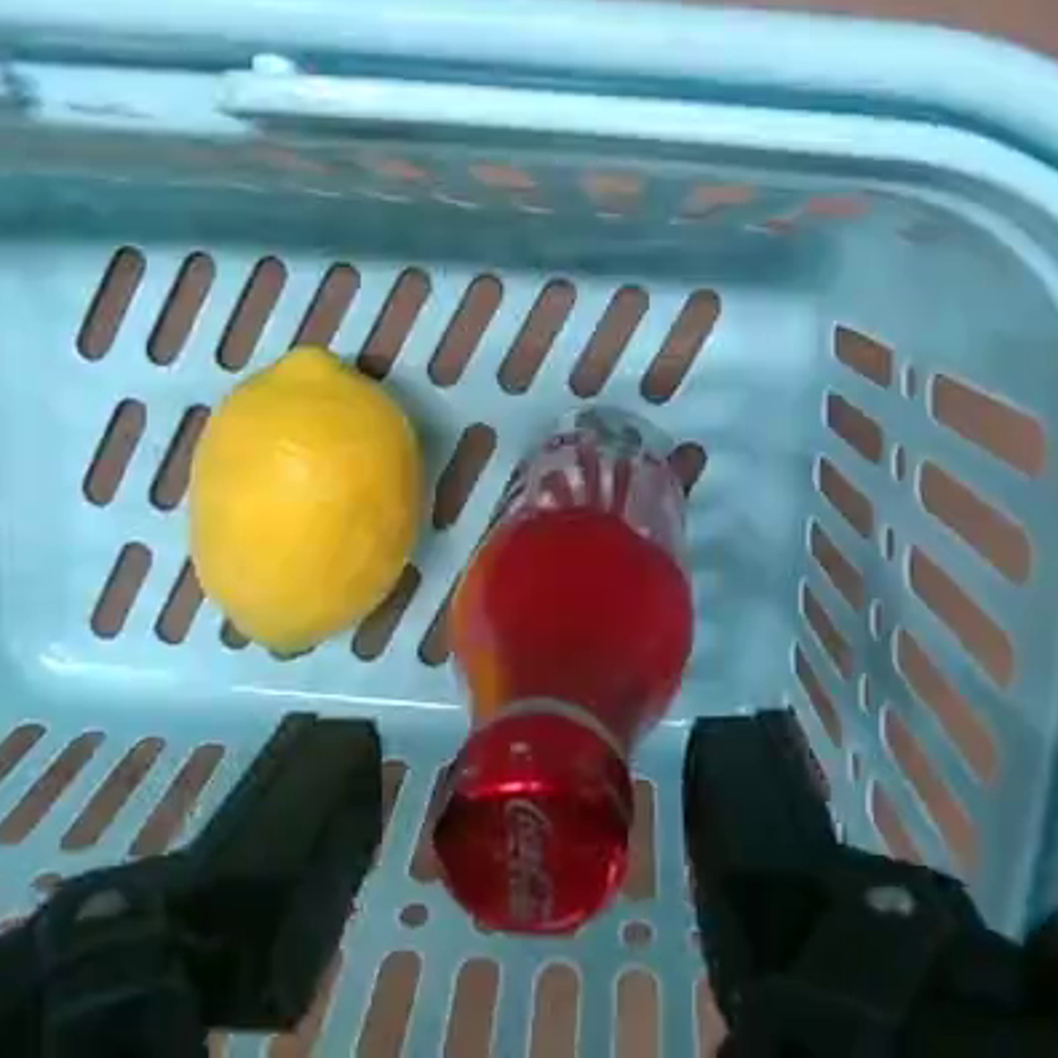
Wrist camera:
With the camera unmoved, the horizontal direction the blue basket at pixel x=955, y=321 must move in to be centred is left.
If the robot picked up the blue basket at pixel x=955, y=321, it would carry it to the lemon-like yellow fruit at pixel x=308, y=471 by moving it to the left in the frame.
